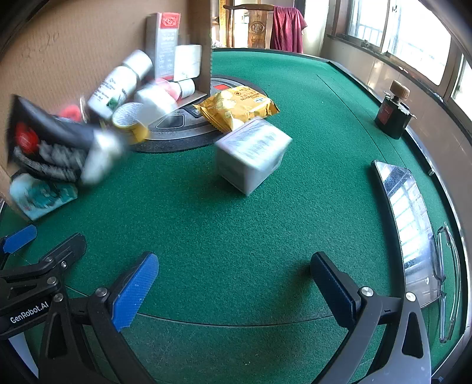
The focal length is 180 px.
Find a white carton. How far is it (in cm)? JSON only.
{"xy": [252, 154], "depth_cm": 12.0}
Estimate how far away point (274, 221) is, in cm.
13.1
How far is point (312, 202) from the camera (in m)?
0.139
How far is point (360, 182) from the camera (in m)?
0.151
